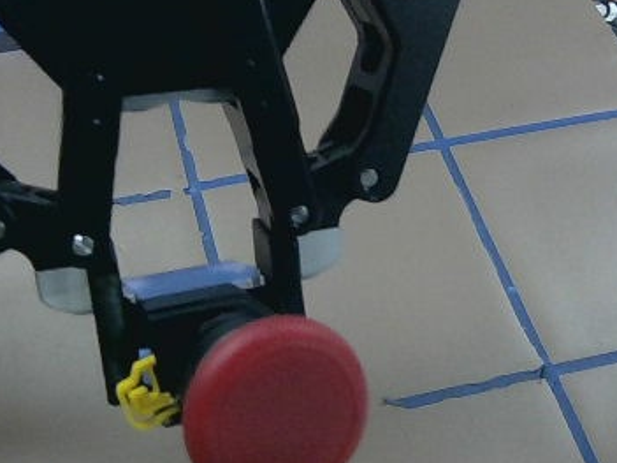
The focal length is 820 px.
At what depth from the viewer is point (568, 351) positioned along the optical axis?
2.164 feet

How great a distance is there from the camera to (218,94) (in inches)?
7.35

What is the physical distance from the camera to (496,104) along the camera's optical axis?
0.813m

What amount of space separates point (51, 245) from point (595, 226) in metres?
0.631

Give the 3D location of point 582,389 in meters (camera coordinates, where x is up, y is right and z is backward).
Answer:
(-0.125, 0.216, -0.641)

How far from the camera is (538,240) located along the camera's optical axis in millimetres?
722

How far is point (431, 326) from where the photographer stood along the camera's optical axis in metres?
0.666

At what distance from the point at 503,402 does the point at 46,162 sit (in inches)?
17.63

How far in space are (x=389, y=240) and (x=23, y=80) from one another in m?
0.389

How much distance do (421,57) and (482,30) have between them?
711 mm

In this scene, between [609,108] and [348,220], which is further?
[609,108]

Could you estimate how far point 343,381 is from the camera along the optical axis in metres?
0.162

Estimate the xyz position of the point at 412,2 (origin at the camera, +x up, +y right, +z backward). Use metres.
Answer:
(0.054, 0.025, -0.196)

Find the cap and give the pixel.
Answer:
(273,411)

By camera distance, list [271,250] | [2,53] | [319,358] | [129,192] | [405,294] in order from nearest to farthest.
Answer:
[319,358]
[271,250]
[405,294]
[129,192]
[2,53]

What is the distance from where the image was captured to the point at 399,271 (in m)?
0.695

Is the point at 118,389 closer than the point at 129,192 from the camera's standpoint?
Yes

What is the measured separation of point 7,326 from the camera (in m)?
0.646
